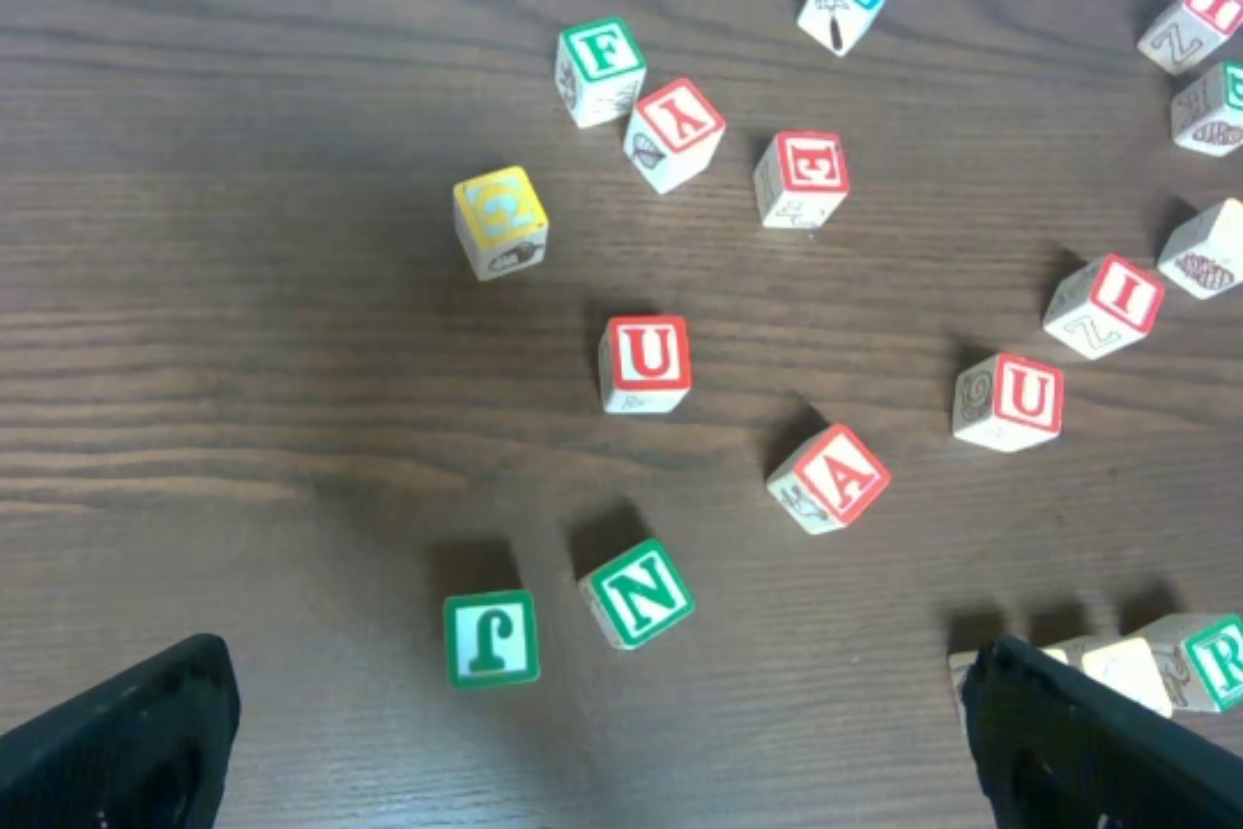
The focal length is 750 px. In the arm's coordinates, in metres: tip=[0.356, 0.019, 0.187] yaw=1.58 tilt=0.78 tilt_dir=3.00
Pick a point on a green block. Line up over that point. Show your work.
Green block: at (489, 618)
Spot straight below the gripper: (518, 667)
Gap right in the image: about -0.010 m
Gap up in the image: about 0.015 m
Image right, in the arm's axes = (cos(yaw), sin(yaw)) = (cos(1.58), sin(1.58)) = (-0.009, 1.000)
Image up, in the arm's axes = (-sin(yaw), cos(yaw)) = (-1.000, -0.009)
Move = gap right * image right + gap up * image up = -0.010 * (-0.009, 1.000) + 0.015 * (-1.000, -0.009) = (-0.015, -0.010) m
Target = tip + move = (0.356, 0.019) + (-0.015, -0.010) = (0.341, 0.009) m
Length of the move = sqrt((-0.015)^2 + (-0.010)^2) = 0.018 m
Lined up before the move (within 0.02 m)? 0.018 < 0.02, so yes
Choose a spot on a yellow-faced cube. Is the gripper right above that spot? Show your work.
Yellow-faced cube: at (493, 199)
Spot straight below the gripper: (518, 667)
Gap right in the image: about -0.017 m
Gap up in the image: about 0.175 m
Image right, in the arm's axes = (cos(yaw), sin(yaw)) = (cos(1.58), sin(1.58)) = (-0.009, 1.000)
Image up, in the arm's axes = (-sin(yaw), cos(yaw)) = (-1.000, -0.009)
Move = gap right * image right + gap up * image up = -0.017 * (-0.009, 1.000) + 0.175 * (-1.000, -0.009) = (-0.175, -0.019) m
Target = tip + move = (0.356, 0.019) + (-0.175, -0.019) = (0.181, 0.000) m
Length of the move = sqrt((-0.175)^2 + (-0.019)^2) = 0.176 m
Lined up (within 0.02 m)? 0.176 >= 0.02, so no
